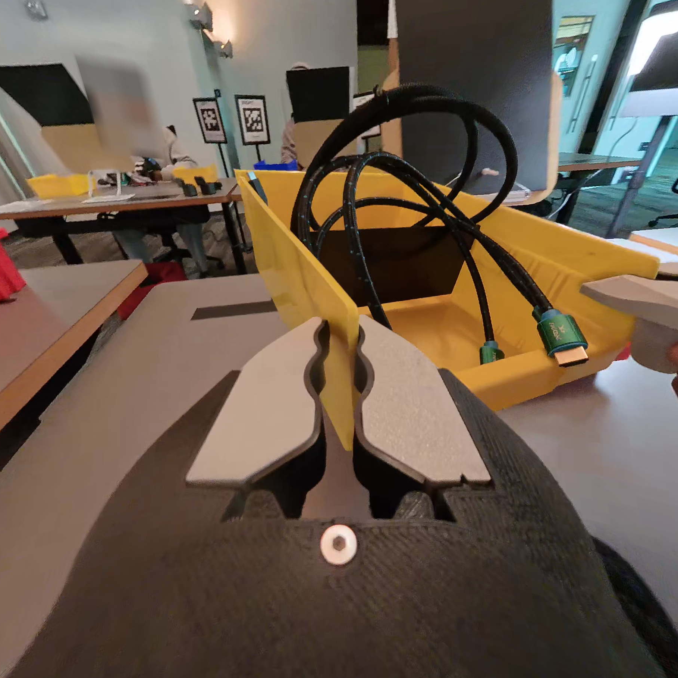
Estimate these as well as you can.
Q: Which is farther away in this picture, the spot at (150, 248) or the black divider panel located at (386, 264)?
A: spot at (150, 248)
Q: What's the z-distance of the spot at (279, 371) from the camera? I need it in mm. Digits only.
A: 93
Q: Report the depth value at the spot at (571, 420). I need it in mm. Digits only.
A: 336
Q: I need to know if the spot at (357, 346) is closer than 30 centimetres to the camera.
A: Yes.
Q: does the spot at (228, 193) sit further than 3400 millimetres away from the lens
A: No.
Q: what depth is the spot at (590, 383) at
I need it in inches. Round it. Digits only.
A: 15
